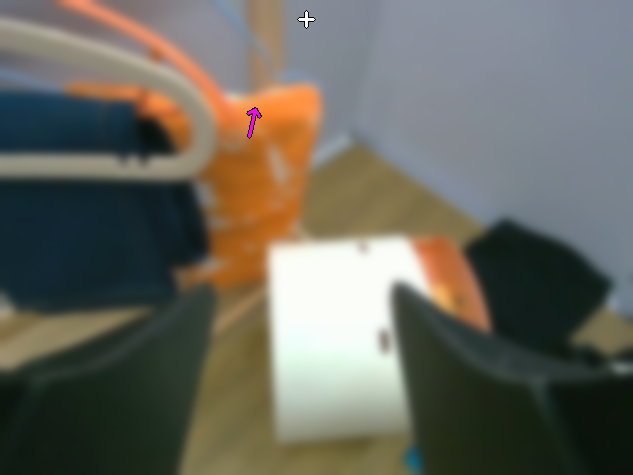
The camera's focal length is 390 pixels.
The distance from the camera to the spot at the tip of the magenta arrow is 42.1 centimeters.
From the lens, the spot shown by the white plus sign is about 65.4 centimeters away.
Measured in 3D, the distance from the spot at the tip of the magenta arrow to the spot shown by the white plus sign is 33.3 centimeters.
